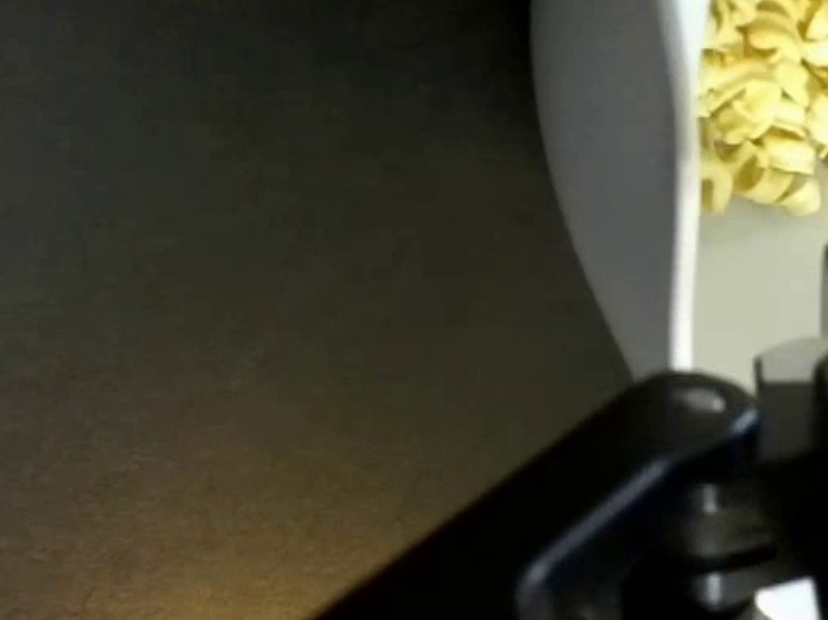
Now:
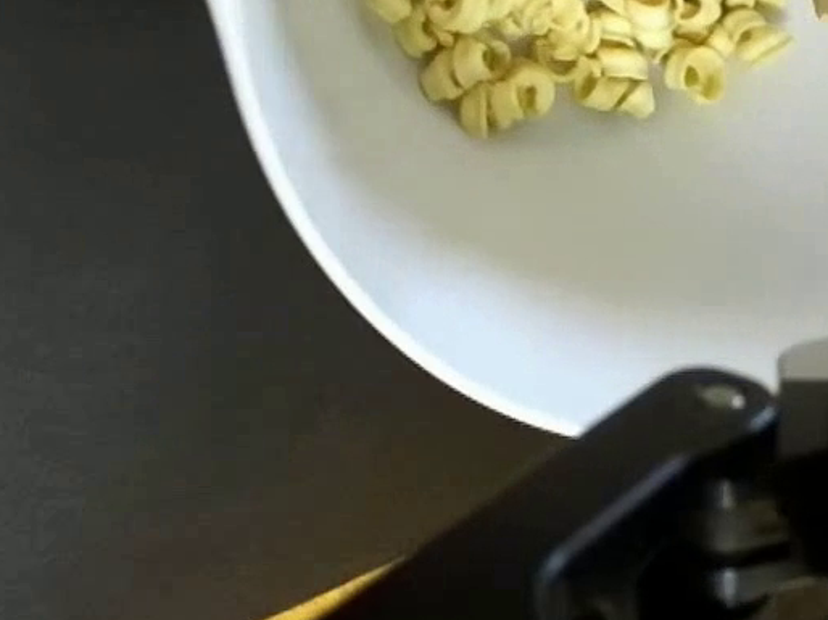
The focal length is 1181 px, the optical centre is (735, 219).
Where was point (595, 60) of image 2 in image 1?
[761, 148]
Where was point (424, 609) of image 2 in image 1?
on the gripper
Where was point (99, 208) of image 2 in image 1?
[245, 289]
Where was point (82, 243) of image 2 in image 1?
[221, 329]
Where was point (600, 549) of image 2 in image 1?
on the gripper
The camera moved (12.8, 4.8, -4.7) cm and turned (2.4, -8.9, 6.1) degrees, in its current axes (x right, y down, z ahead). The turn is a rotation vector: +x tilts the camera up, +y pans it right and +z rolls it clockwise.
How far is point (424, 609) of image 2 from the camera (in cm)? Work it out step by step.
Same point in image 1: it moves with the camera, so can't triangulate
Depth by eye ≈ 9.2 cm
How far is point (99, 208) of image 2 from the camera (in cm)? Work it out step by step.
Same point in image 1: (245, 289)
Lens distortion: small
With the camera's turn undone = (245, 289) rotated by (-2.4, 8.9, -6.1) degrees = (459, 374)
Disparity in x = 459 − 99 = 360 px
Pixels from centre = 459 − 735 = -276 px
Depth = (focal length × move right − pixels from centre × move ahead) / disparity = (1181 × 12.8 − (-276) × (-4.7)) / 360 = (15116.8 − 1297.2) / 360 = 13819.6 / 360 = 38.4 cm
